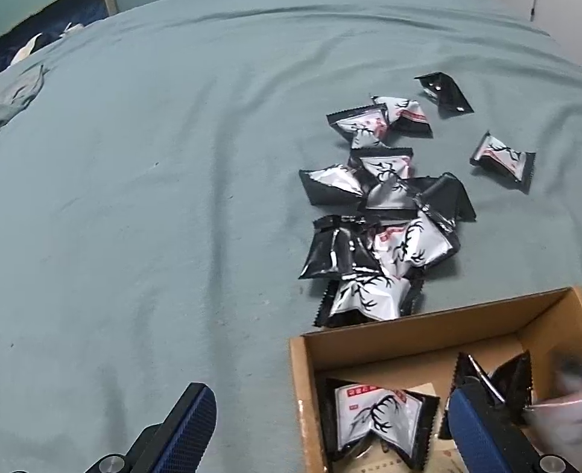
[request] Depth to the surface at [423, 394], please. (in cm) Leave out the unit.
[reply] 19.4
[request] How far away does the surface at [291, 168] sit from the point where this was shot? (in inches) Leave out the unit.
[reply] 13.4
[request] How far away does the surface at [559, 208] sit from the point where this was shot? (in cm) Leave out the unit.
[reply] 29.0
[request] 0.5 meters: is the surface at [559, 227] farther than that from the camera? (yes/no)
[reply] no
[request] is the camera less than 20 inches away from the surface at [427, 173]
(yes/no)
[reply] yes
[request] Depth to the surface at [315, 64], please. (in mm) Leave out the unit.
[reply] 455
